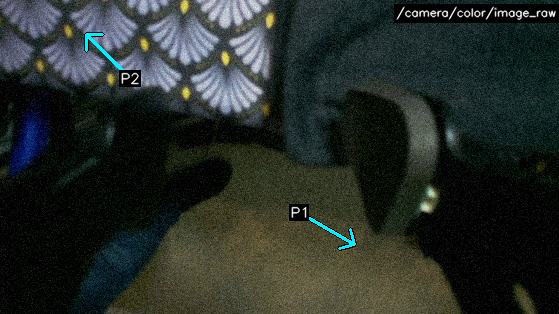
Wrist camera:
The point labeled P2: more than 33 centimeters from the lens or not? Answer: No
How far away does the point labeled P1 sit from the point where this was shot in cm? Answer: 106.3
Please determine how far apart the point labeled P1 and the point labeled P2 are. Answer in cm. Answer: 101.0
